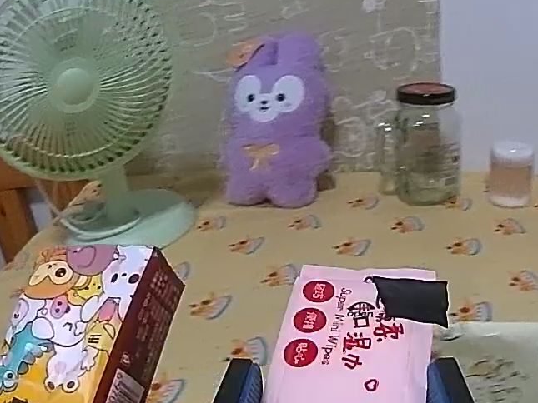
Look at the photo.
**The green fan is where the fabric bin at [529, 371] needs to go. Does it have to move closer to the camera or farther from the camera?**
farther

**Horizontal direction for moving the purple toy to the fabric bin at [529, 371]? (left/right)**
right

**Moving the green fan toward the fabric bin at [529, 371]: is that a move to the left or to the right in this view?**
right

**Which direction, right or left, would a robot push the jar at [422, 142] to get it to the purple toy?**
left

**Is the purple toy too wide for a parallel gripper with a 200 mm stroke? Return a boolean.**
false

